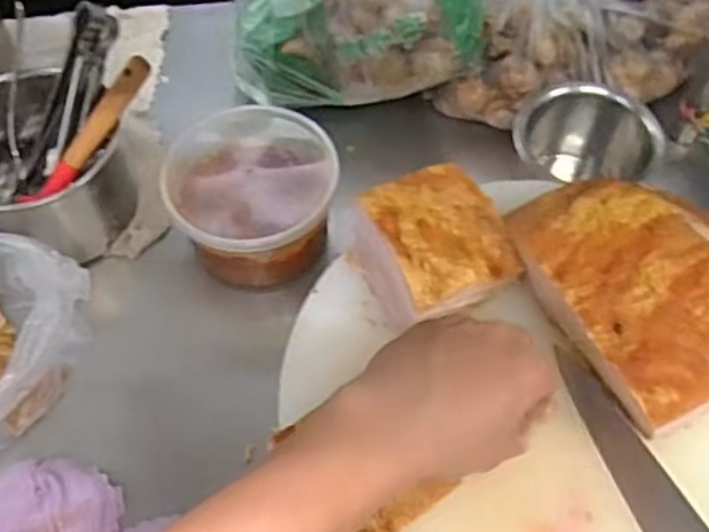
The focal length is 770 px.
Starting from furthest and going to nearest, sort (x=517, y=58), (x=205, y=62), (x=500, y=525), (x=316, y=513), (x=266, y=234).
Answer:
(x=205, y=62) → (x=517, y=58) → (x=266, y=234) → (x=500, y=525) → (x=316, y=513)

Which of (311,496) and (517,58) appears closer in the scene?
(311,496)

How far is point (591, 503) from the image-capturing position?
479 mm

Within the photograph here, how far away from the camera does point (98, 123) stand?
653 mm

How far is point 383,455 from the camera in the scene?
35.1 cm

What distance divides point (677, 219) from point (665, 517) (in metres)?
0.18

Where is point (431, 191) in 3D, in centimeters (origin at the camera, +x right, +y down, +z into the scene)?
(5.2, -5.1, 53.7)

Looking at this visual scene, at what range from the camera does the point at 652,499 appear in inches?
18.43

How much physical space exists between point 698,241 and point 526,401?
0.576 feet

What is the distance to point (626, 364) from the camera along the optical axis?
1.539ft

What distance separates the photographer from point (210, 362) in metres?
0.71

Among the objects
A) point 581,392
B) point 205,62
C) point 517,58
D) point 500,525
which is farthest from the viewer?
point 205,62

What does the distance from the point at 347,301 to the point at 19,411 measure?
0.28m

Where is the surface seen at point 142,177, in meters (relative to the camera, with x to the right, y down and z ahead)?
(-0.205, -0.086, 0.741)

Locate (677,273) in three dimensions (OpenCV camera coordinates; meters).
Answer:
(0.196, 0.005, 0.480)

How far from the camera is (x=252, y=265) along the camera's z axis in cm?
65.5

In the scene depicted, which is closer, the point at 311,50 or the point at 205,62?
the point at 311,50

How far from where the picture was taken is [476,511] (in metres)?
0.47

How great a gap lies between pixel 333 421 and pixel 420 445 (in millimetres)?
42

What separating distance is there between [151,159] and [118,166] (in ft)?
0.23

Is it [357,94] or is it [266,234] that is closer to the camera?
[266,234]

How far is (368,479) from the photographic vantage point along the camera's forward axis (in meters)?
0.34

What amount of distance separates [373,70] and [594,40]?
21.0 cm
